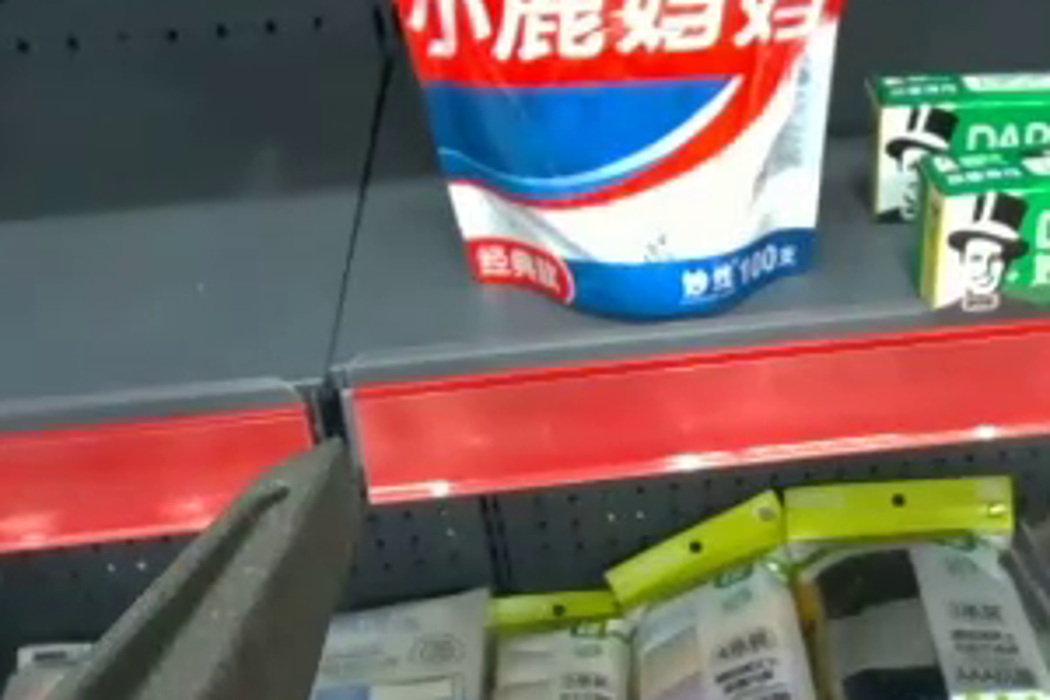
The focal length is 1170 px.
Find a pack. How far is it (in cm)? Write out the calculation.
Pixel: (617, 15)
Endpoints: (425, 105), (827, 105)
Apparent size = 827 - 425 = 402 px
Actual size ≈ 13.0 cm
Depth = focal length · actual size / apparent size = 1170 · 13.0 / 402 = 37.8 cm
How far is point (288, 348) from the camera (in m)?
0.400
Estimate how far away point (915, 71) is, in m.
0.596
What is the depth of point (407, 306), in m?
0.417
